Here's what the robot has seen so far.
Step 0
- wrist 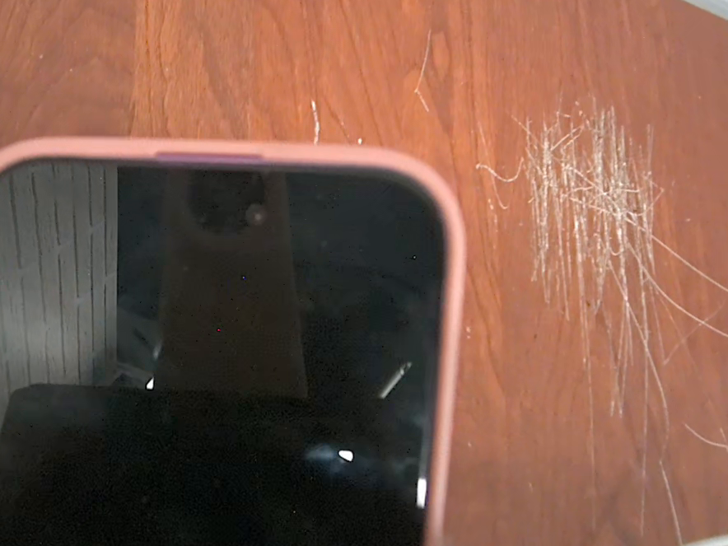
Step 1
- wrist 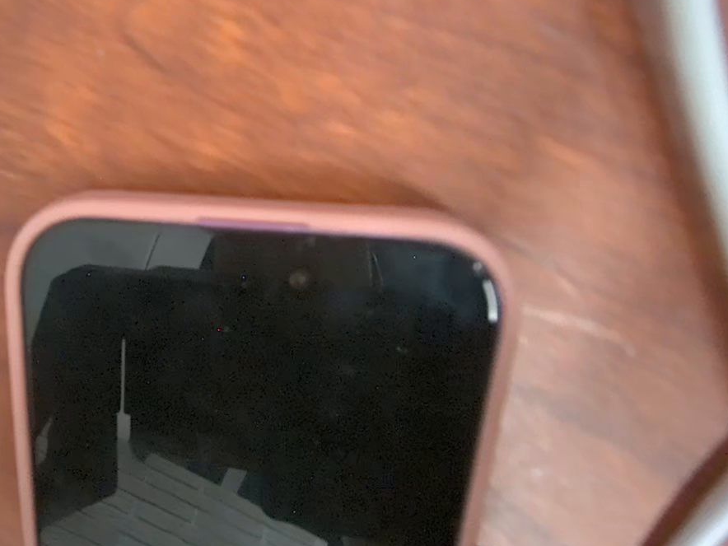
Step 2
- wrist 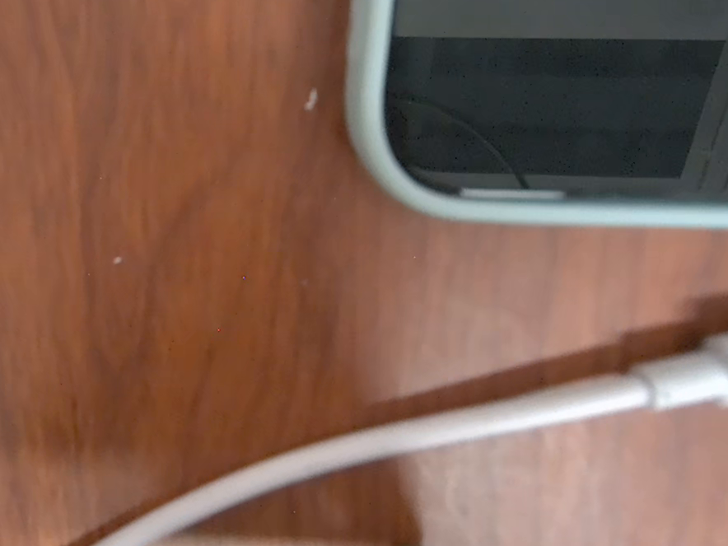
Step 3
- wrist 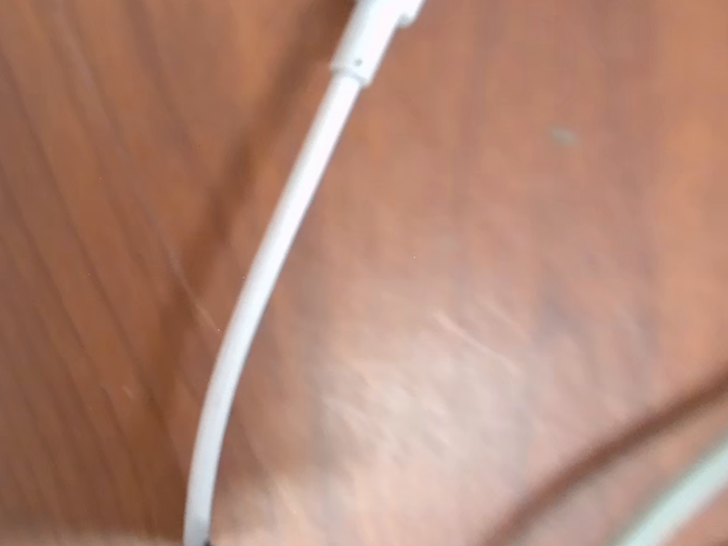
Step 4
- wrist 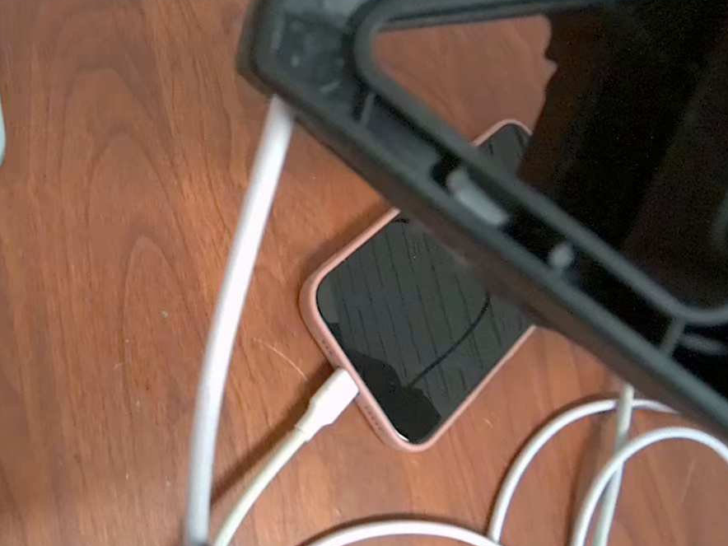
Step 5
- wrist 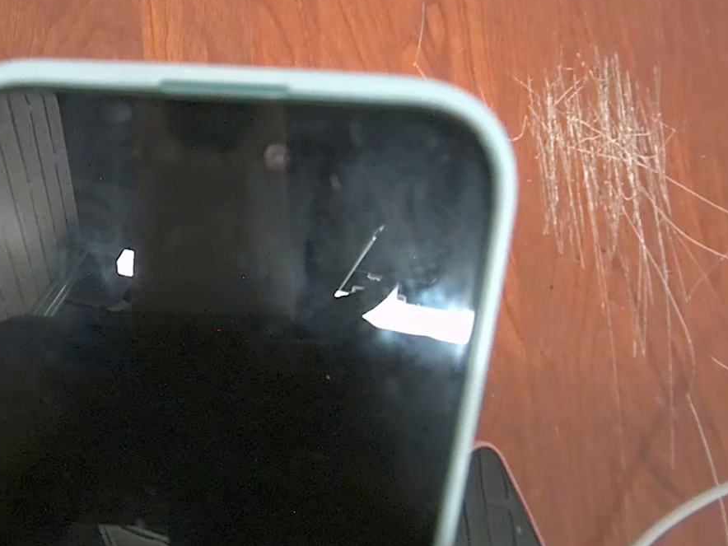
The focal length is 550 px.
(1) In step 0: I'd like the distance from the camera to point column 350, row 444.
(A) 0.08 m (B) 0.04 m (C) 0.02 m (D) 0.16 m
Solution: A
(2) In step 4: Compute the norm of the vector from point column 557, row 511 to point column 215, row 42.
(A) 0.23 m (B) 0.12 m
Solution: A
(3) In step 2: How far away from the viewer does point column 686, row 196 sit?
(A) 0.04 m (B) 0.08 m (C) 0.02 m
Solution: B
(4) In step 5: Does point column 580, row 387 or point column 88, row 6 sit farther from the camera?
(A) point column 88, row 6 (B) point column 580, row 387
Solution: B
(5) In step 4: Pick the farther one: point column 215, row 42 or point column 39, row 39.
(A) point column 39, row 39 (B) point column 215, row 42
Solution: B
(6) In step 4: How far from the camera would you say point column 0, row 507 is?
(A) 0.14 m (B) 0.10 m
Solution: A
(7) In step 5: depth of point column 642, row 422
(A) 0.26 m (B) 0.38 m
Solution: B
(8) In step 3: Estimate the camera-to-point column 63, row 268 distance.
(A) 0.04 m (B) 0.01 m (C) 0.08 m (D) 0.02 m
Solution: C
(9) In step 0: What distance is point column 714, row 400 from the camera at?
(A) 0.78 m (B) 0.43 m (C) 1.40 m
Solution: B
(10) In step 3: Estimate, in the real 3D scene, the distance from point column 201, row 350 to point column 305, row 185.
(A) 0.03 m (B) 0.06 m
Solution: A
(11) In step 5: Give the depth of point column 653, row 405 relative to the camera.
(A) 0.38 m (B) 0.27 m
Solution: A
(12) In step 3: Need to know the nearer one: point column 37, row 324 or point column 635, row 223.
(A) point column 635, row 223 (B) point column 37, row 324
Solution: B
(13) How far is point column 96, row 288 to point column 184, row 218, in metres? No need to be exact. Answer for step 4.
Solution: 0.04 m.
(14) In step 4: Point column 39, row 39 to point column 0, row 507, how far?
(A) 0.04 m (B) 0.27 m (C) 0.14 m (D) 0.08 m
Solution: C
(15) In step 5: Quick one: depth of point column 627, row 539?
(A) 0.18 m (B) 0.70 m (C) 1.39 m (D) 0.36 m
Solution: D
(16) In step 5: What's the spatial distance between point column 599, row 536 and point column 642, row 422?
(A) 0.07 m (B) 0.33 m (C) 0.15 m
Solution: A
